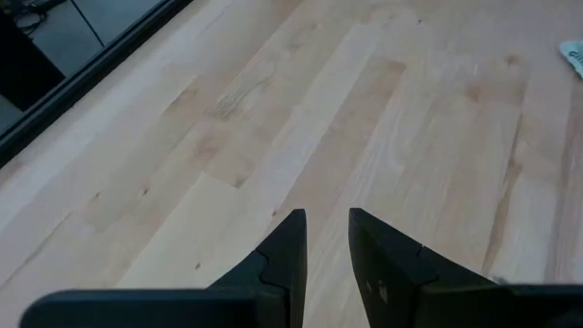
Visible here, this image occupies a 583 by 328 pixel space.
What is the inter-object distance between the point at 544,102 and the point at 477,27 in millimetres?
147

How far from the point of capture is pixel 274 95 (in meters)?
0.38

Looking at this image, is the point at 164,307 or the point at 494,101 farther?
the point at 494,101

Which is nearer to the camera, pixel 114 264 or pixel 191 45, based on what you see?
pixel 114 264

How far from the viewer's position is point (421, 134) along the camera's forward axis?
1.125ft

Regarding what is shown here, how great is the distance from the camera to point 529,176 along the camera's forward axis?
0.31 m

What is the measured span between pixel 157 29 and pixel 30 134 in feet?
0.71

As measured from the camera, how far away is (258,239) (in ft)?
0.95

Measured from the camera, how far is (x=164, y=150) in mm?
348

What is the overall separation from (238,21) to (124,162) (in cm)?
26.2

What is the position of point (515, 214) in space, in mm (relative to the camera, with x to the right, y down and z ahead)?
(213, 48, 291)

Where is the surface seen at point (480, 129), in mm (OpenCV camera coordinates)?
(211, -39, 343)

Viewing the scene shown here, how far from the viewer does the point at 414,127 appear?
0.35 meters

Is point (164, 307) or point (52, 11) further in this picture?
point (52, 11)

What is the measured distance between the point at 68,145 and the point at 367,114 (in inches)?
13.57

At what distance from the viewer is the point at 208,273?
0.908 ft

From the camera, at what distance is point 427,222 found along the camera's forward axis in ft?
0.95

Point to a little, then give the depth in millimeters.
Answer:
[582,60], 390 millimeters
